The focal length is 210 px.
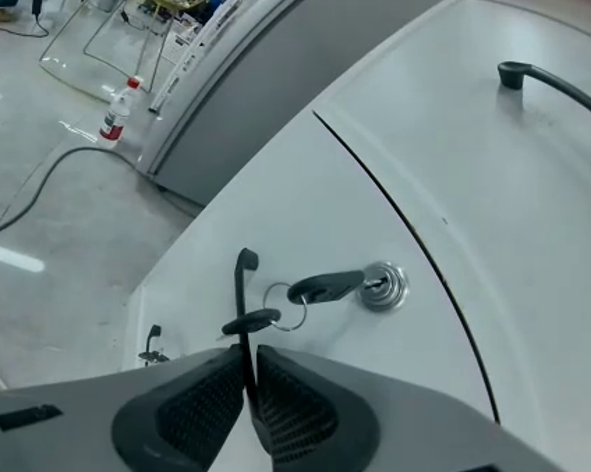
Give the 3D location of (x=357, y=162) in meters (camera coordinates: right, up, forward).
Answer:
(0.037, 0.043, 0.122)

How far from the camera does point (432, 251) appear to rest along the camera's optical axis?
0.082 meters

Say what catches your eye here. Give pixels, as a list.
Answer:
- drawer handle (241,281)

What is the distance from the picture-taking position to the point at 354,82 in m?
0.149

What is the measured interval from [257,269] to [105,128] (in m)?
0.668

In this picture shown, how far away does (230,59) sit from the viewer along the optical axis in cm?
36.2

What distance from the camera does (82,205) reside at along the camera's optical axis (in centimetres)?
33.2

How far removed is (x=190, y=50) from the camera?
2.061ft

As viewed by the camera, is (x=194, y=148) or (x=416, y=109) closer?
(x=416, y=109)

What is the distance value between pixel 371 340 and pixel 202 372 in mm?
71

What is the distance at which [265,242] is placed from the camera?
0.145 meters

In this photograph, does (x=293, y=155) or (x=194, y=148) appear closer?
(x=293, y=155)

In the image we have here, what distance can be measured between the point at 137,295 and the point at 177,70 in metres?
0.932

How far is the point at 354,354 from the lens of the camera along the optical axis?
8.5 centimetres

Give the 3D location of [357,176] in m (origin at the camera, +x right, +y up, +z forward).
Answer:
(0.036, 0.034, 0.118)

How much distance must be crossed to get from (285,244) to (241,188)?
8.9 centimetres

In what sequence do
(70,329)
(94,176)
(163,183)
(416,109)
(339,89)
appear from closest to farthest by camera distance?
(416,109) → (339,89) → (70,329) → (94,176) → (163,183)

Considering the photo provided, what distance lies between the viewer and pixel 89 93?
47.1 centimetres
